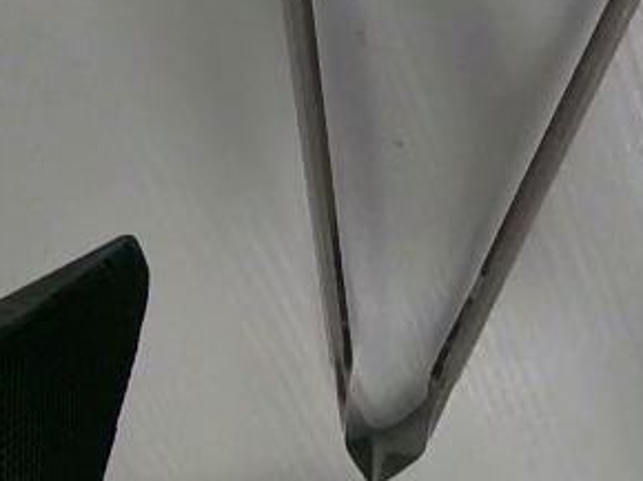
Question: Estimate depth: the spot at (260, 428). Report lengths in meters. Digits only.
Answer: 0.254

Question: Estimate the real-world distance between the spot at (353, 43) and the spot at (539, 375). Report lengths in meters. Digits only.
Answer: 0.102

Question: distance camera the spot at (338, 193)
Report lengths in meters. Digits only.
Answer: 0.228

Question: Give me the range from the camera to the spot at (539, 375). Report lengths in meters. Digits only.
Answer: 0.235

